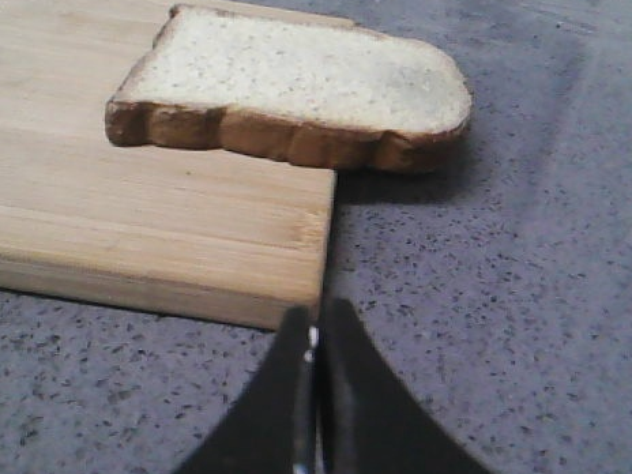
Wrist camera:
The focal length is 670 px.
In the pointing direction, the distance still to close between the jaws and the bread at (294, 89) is 16.3 cm.
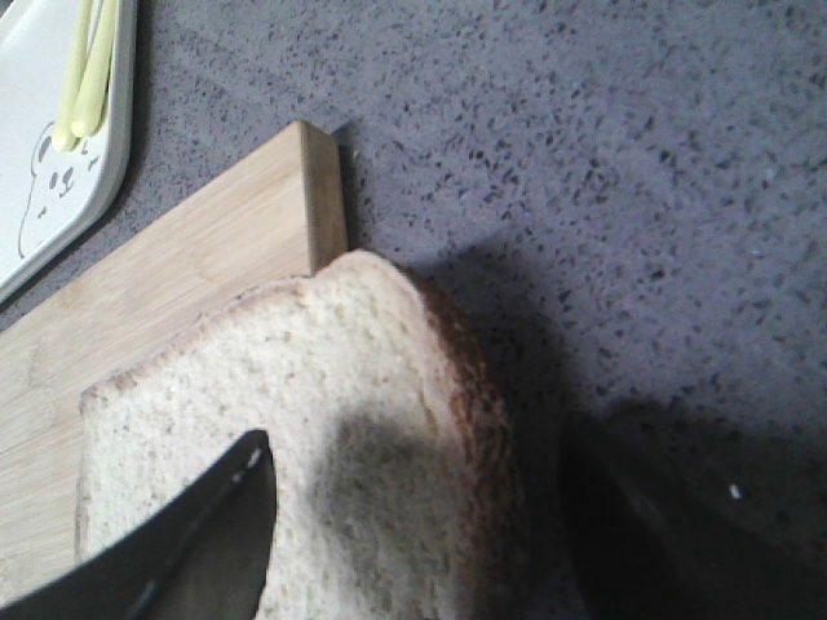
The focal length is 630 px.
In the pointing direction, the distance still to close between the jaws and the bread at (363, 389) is 1.8 cm.
